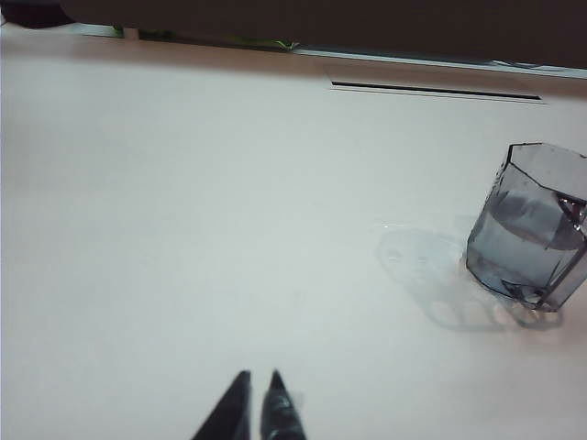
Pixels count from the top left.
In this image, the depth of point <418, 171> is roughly 47.4 cm.
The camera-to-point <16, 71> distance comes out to 55.3 cm.
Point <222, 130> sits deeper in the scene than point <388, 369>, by 22.5 cm.
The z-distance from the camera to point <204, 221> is 36.1 cm.
